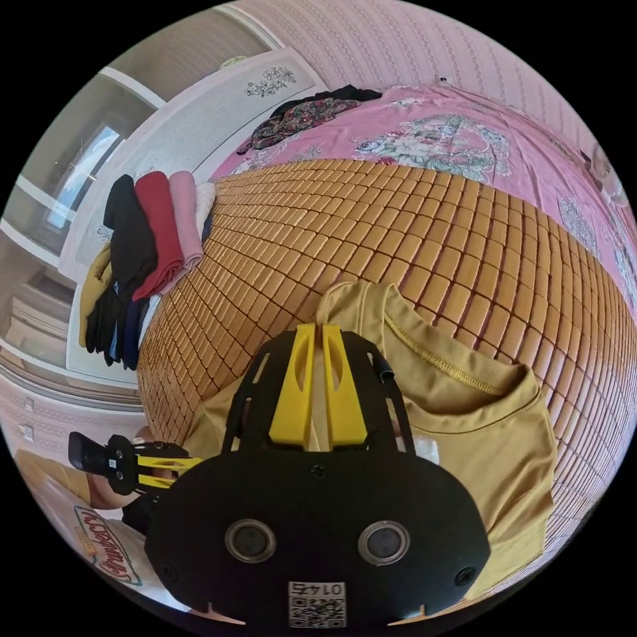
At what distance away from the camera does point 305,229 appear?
0.899ft

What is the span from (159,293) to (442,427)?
2.414 feet

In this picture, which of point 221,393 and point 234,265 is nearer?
point 221,393

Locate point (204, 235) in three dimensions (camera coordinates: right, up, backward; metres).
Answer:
(-0.314, 0.242, -0.409)

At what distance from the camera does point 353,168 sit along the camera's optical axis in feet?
0.925

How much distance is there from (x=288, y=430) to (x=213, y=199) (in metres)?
0.665

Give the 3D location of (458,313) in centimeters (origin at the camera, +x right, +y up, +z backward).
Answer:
(14.0, 1.2, -16.0)

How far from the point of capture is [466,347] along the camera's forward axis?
146 millimetres

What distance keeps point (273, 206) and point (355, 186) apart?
173mm

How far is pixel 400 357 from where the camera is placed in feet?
0.569

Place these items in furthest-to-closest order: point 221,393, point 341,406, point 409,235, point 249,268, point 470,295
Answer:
point 249,268, point 221,393, point 409,235, point 470,295, point 341,406

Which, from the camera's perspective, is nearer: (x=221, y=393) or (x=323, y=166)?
(x=221, y=393)

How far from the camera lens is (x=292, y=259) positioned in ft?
0.868

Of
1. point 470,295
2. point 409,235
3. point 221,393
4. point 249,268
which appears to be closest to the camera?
point 470,295

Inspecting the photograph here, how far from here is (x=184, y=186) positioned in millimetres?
349

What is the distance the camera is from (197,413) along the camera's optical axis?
0.856ft

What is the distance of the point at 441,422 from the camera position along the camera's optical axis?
0.132 m

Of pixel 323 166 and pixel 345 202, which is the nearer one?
pixel 345 202

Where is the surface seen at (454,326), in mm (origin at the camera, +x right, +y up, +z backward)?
(134, -1, -159)

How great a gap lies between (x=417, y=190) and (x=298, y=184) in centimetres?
23.9

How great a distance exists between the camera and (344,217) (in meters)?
0.254

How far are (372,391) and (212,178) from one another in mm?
1122

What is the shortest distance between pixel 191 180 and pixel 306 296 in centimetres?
54.5
